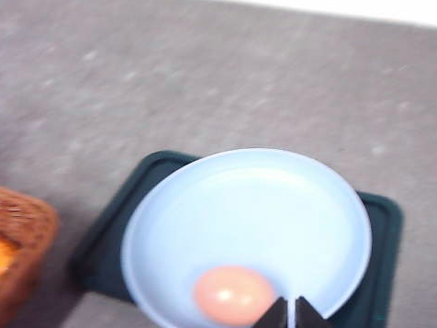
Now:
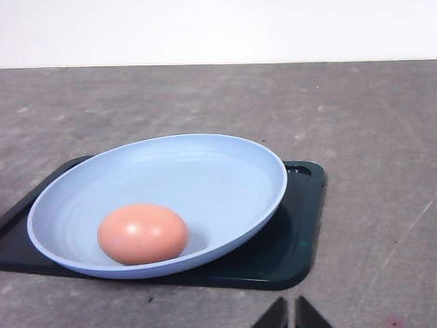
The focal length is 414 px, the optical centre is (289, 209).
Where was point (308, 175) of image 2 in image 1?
[386, 216]
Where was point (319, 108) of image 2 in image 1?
[402, 106]
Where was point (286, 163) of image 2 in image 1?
[365, 197]
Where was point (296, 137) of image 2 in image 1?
[376, 150]
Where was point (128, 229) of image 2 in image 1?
[224, 298]
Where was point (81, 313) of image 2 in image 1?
out of view
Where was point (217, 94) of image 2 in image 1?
[291, 62]
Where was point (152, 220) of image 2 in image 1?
[245, 291]
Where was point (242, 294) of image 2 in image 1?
out of view
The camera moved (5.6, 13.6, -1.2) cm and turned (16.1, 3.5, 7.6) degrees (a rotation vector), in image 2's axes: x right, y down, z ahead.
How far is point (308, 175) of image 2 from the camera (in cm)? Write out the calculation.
In image 1: (386, 216)
Lens distortion: small
Corrected for the turn = (386, 216) rotated by (-16.1, -3.5, -7.6) degrees = (371, 323)
Disparity in y = 323 − 175 = 148 px
Pixels from centre = 323 − 209 = 114 px
Depth = (focal length × move down − pixels from centre × move ahead) / disparity = (414 × 13.6 − 114 × (-1.2)) / 148 = (5630.4 − (-136.8)) / 148 = 5767.2 / 148 = 39.0 cm
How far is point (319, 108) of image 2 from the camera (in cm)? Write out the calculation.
In image 1: (402, 106)
Lens distortion: small
Corrected for the turn = (402, 106) rotated by (-16.1, -3.5, -7.6) degrees = (366, 213)
Disparity in y = 213 − 108 = 105 px
Pixels from centre = 213 − 209 = 4 px
Depth = (focal length × move down − pixels from centre × move ahead) / disparity = (414 × 13.6 − 4 × (-1.2)) / 105 = (5630.4 − (-4.8)) / 105 = 5635.2 / 105 = 53.7 cm
